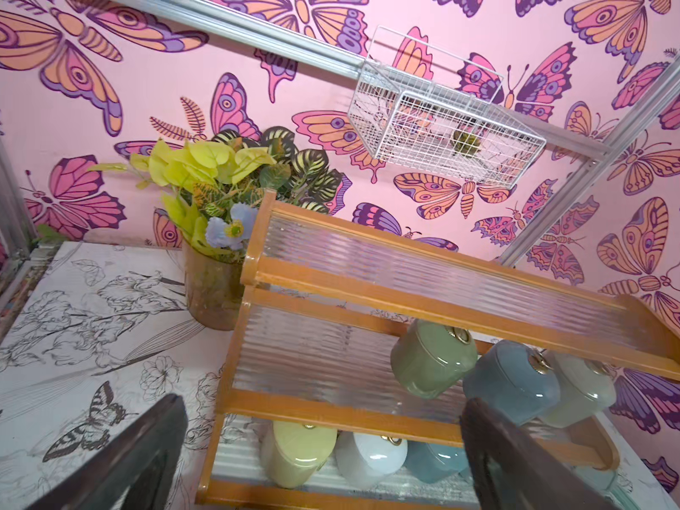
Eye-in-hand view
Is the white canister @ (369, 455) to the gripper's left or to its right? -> Right
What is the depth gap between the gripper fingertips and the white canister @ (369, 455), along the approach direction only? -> 14.0 cm
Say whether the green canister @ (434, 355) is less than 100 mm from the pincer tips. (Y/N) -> N
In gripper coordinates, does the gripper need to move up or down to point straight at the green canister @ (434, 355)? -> Down
